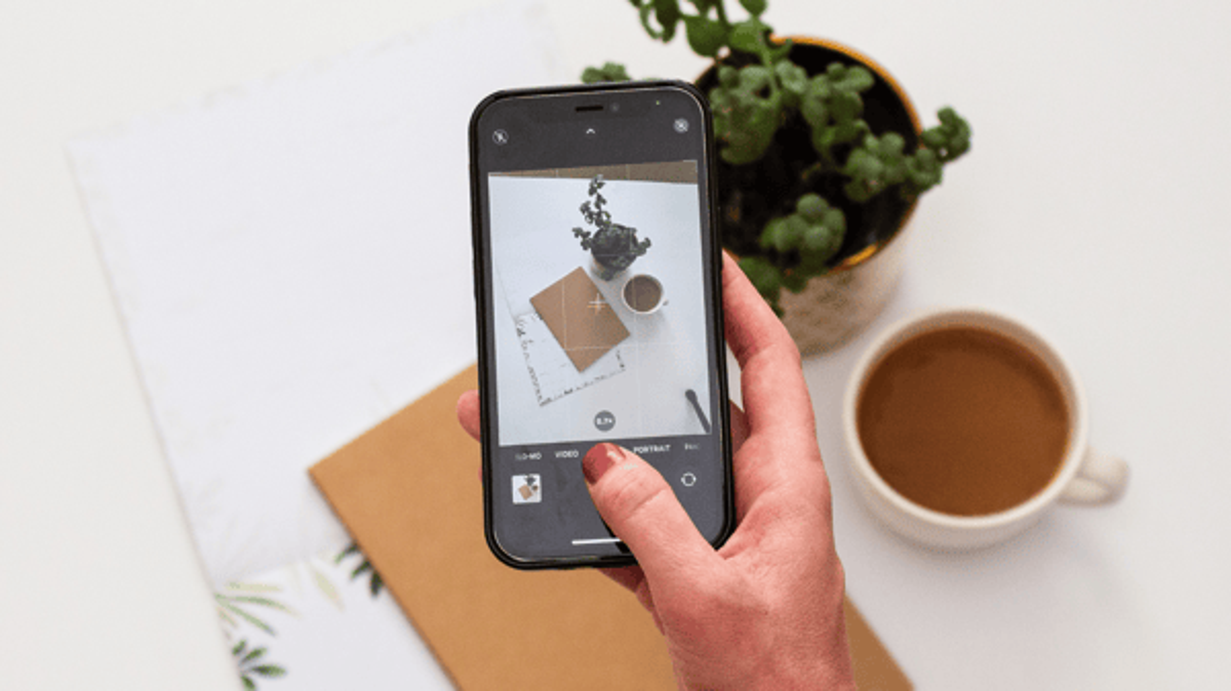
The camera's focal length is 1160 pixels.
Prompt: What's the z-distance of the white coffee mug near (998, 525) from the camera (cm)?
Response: 40.9

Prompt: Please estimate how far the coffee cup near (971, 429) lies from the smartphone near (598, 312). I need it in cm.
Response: 16.3

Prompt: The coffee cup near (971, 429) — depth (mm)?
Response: 446

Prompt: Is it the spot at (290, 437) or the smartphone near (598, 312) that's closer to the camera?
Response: smartphone near (598, 312)

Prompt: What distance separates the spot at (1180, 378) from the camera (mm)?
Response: 473

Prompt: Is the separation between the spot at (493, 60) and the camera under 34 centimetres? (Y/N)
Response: N

